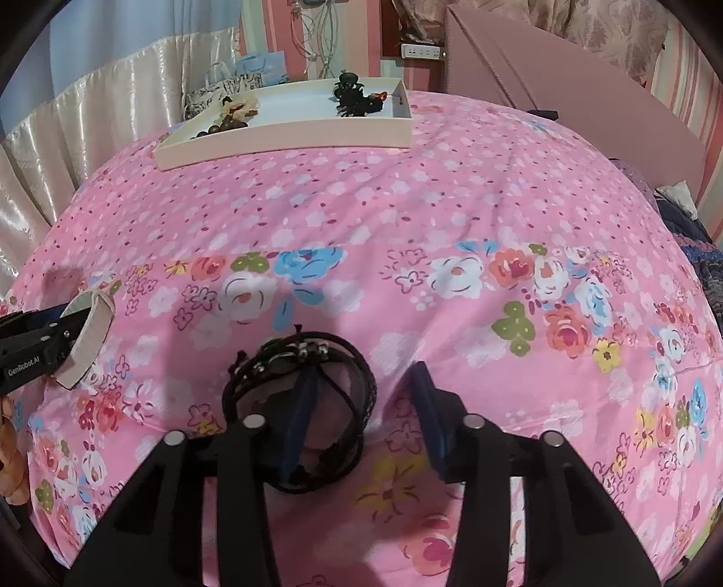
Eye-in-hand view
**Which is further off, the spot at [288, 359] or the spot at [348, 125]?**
spot at [348, 125]

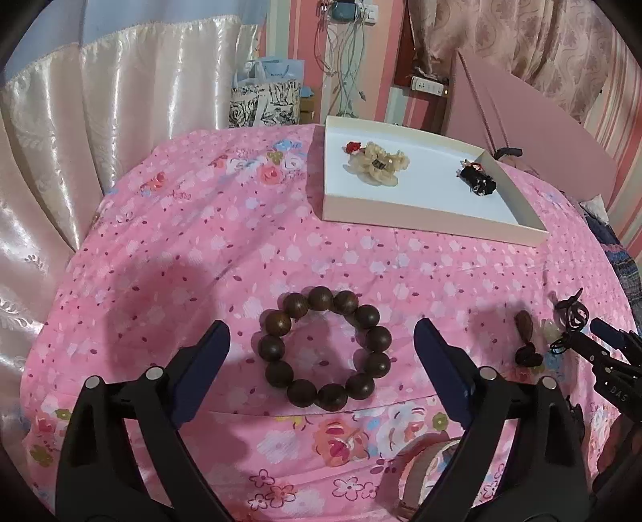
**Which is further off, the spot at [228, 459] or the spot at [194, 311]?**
spot at [194, 311]

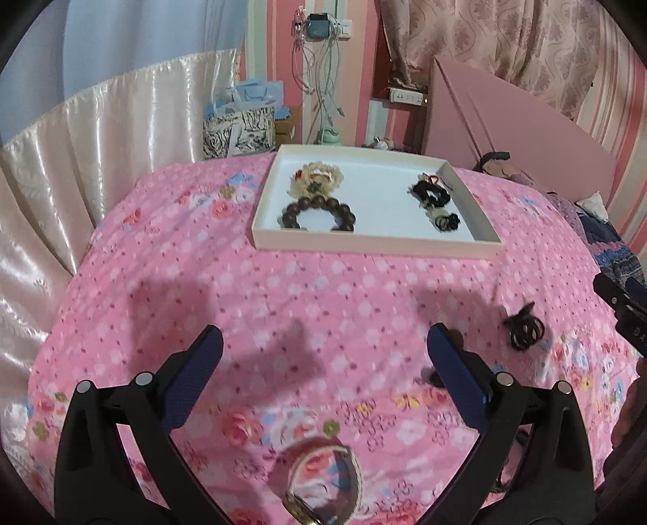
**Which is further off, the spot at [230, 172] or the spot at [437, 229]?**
spot at [230, 172]

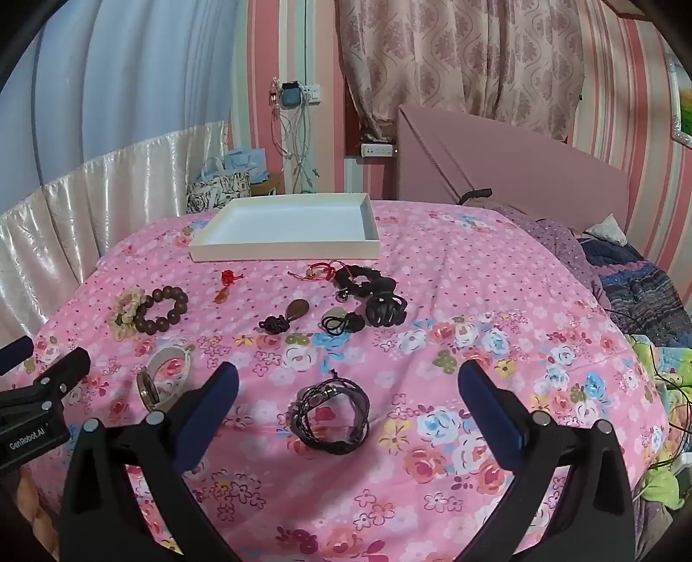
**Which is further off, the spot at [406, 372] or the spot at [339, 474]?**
spot at [406, 372]

